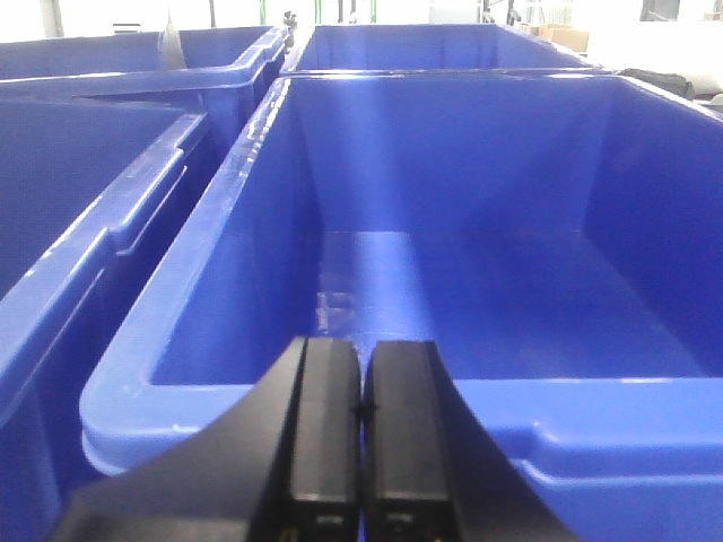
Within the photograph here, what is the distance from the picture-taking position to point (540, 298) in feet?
1.63

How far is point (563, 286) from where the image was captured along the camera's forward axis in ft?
1.69

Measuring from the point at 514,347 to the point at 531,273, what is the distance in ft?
0.40

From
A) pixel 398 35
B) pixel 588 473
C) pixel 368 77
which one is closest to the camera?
pixel 588 473

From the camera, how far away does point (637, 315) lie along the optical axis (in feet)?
1.54

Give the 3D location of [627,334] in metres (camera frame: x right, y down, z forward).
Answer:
(0.222, 0.071, 0.448)

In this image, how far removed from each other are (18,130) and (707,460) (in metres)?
0.49

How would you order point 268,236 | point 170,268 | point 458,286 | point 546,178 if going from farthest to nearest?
point 546,178
point 458,286
point 268,236
point 170,268

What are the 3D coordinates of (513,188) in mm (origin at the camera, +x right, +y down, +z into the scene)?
(174, -62, 594)

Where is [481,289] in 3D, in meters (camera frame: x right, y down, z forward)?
(0.122, 0.040, 0.512)

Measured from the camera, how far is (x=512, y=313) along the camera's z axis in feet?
1.57

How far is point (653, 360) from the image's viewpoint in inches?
16.53

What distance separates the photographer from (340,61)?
100.5 centimetres

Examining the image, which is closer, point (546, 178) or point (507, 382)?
point (507, 382)

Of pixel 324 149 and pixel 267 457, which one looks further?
pixel 324 149

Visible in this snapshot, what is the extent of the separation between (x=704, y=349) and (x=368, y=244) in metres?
0.31

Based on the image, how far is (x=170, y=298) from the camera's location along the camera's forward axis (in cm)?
19.0

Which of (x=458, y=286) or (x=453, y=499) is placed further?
(x=458, y=286)

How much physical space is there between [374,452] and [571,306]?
446 millimetres

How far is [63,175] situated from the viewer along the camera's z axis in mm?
463

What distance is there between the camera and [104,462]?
0.454 feet

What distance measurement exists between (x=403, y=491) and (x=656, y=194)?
0.48 metres

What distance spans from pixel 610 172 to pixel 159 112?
424 millimetres
